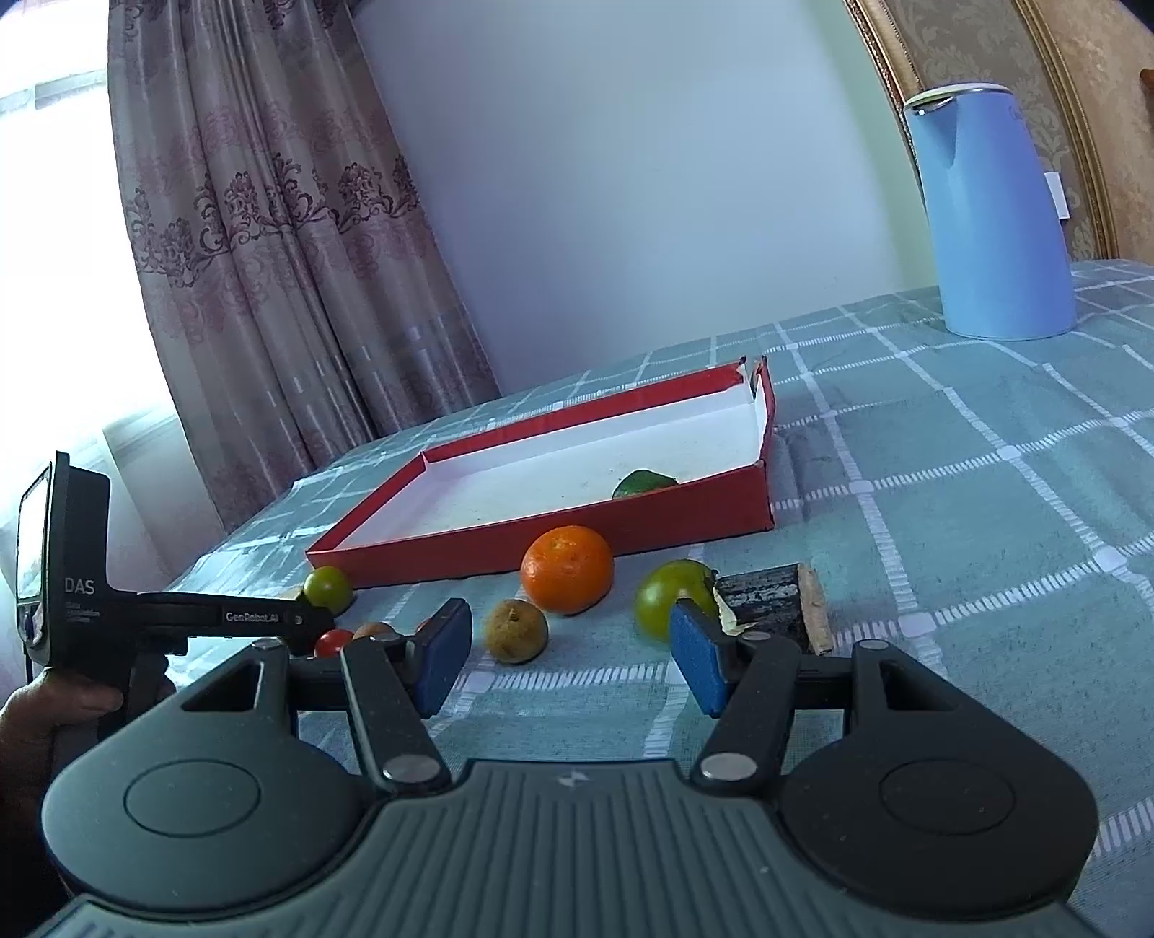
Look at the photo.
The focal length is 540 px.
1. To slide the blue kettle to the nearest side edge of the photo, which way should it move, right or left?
right
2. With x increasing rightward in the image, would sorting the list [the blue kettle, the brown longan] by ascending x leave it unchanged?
no
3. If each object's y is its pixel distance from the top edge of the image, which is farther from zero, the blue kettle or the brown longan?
the brown longan
